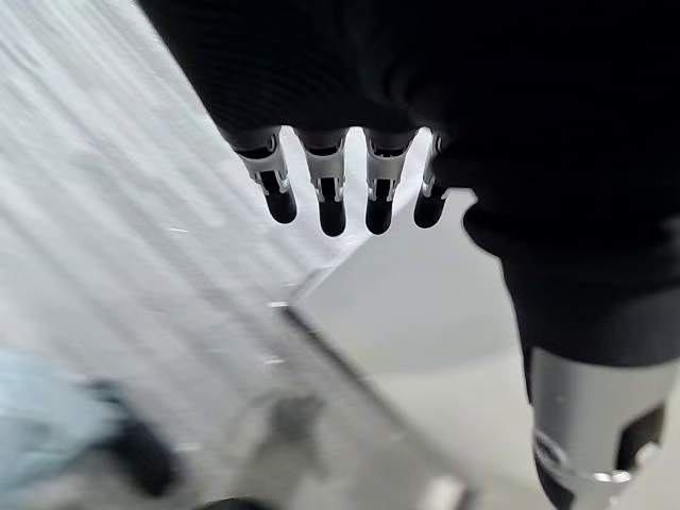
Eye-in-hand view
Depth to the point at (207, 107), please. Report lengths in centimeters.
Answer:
Approx. 8.5 cm.
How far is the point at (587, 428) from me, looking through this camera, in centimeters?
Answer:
Approx. 8.4 cm.
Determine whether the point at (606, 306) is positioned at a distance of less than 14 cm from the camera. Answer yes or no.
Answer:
Yes.
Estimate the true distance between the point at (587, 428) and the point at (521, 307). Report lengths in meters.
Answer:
Approx. 0.037 m.
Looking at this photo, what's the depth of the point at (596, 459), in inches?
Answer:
Approx. 3.4 in.
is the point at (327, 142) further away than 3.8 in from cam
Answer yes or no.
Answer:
Yes.
